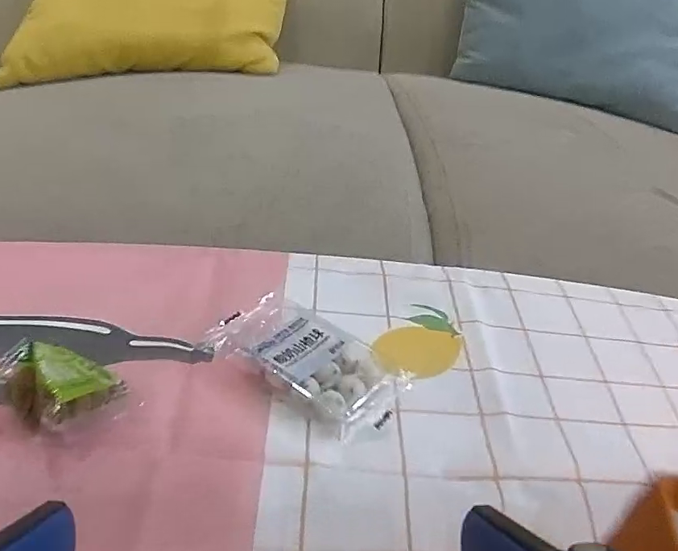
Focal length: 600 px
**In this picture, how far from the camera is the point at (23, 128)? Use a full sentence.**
The camera is separated from the point at (23, 128) by 647 millimeters.

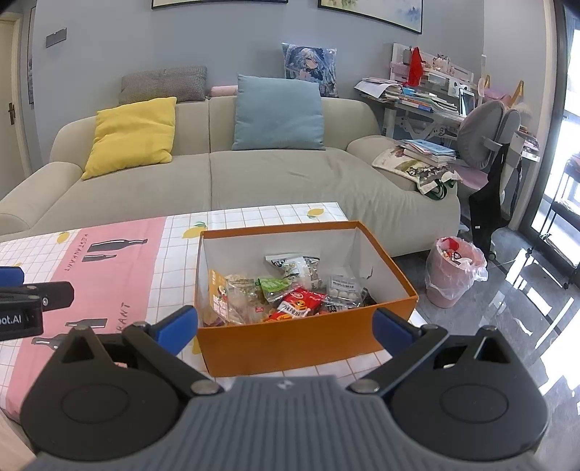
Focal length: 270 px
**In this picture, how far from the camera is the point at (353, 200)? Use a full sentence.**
The camera is separated from the point at (353, 200) by 905 millimeters.

